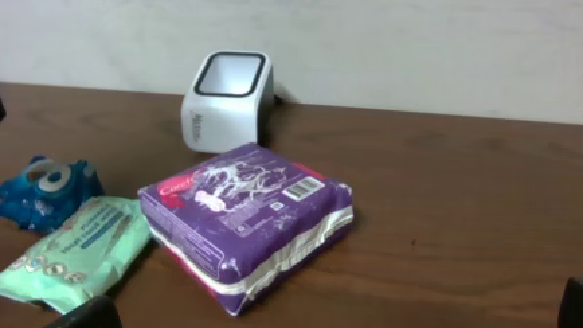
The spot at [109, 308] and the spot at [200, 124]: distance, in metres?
0.40 metres.
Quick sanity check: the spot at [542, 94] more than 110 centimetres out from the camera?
Nope.
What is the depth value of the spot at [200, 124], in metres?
0.49 metres.
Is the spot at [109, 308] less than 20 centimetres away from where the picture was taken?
Yep.
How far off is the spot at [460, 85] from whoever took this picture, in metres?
0.56 metres.
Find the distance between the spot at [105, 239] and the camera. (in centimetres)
35 centimetres.
